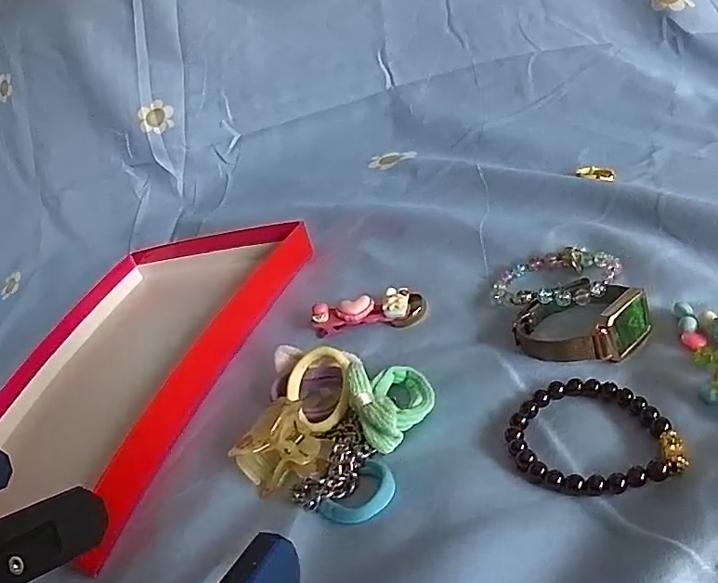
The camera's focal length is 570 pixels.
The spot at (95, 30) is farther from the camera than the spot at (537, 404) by 17.2 inches.
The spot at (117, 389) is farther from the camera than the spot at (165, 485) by 4.3 inches.
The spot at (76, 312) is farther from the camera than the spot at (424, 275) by 4.8 inches.
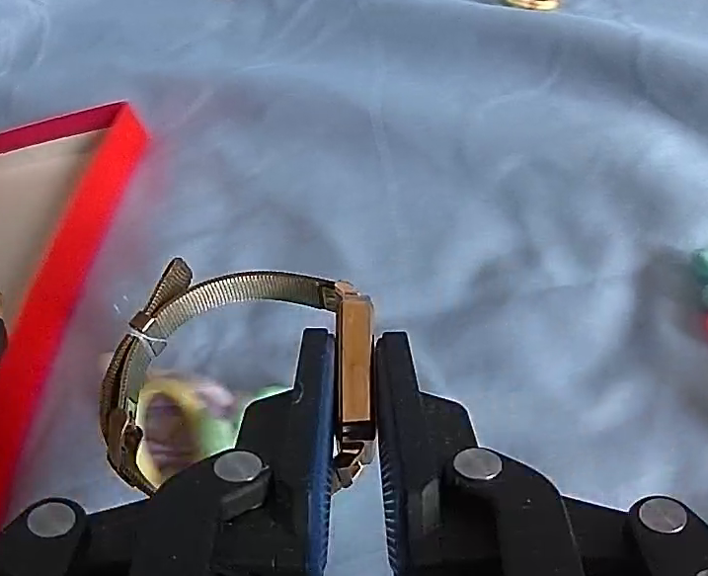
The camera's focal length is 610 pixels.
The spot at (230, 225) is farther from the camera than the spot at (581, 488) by 4.1 inches.
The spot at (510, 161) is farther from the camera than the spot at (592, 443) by 2.4 inches.
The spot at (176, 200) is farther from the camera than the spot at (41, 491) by 2.8 inches.
